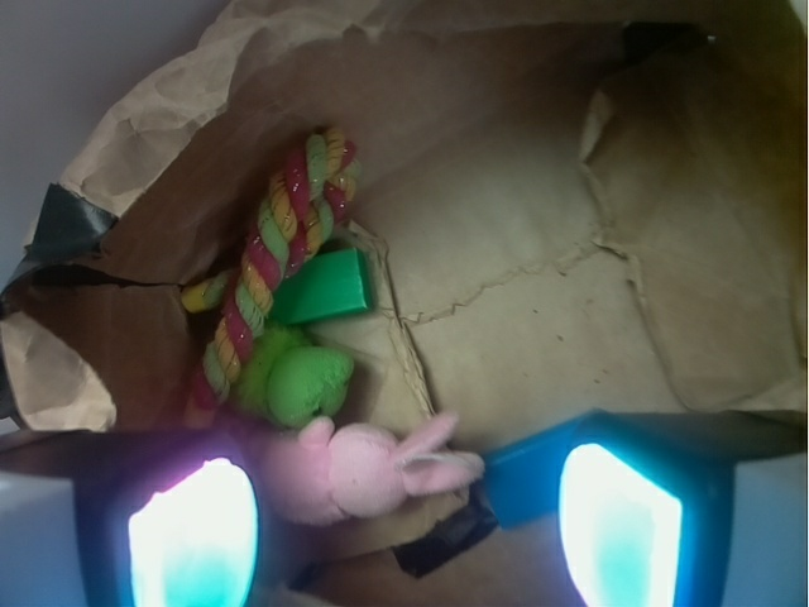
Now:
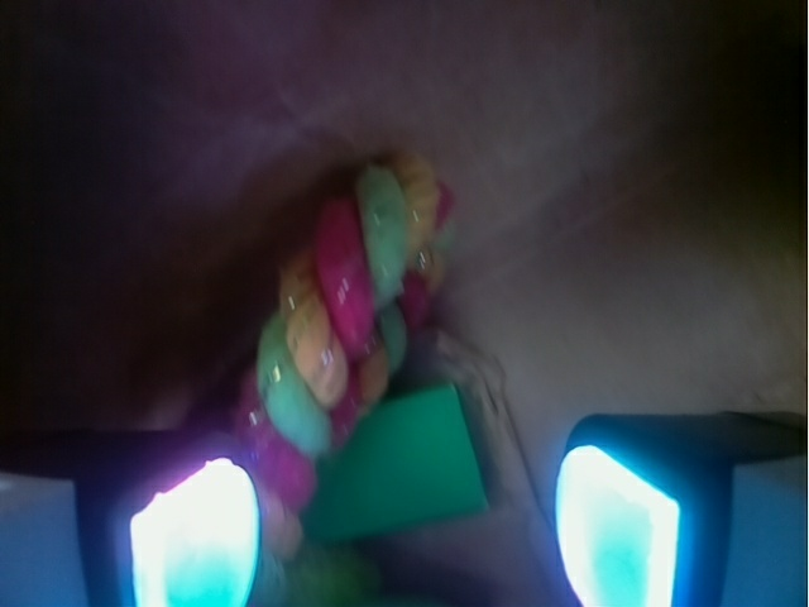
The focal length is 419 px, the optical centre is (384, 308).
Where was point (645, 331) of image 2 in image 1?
[463, 232]
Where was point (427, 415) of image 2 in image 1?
[341, 260]
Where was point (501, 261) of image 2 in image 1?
[390, 187]
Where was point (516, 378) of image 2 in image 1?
[393, 251]
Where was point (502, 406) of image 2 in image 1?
[384, 264]
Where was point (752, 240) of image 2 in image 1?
[527, 187]
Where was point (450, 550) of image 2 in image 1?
[350, 336]
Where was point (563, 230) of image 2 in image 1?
[426, 174]
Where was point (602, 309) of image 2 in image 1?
[442, 218]
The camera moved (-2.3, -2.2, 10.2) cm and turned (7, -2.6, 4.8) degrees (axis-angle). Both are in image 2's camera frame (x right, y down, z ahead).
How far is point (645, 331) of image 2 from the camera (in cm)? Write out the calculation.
In image 1: (463, 232)
Lens distortion: small
With the camera's turn undone = (463, 232) rotated by (-7, 2.6, -4.8) degrees = (477, 276)
Parallax in x = 477 - 645 = -168 px
Pixels from centre = 477 - 384 = 93 px
Depth = (focal length * move right - pixels from centre * move ahead) / parallax = (419 * (-2.3) - 93 * 10.2) / (-168) = (-963.7 - 948.6) / (-168) = -1912.3 / (-168) = 11.4 cm
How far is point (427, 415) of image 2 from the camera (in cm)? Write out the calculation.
In image 1: (341, 260)
Lens distortion: small
With the camera's turn undone = (341, 260) rotated by (-7, 2.6, -4.8) degrees = (359, 314)
Parallax in y = 314 - 415 = -101 px
Pixels from centre = 314 - 308 = 6 px
Depth = (focal length * move down - pixels from centre * move ahead) / parallax = (419 * (-2.2) - 6 * 10.2) / (-101) = (-921.8 - 61.2) / (-101) = -983 / (-101) = 9.7 cm
